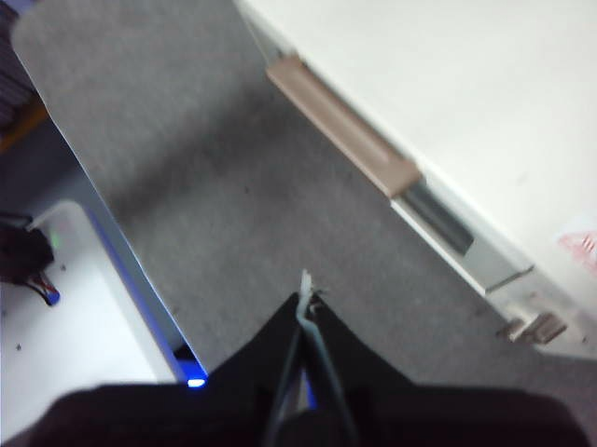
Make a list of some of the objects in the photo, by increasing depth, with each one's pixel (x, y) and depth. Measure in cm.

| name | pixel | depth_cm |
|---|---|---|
| white plastic tray | [96, 334] | 47.4 |
| black electronic device | [25, 252] | 47.9 |

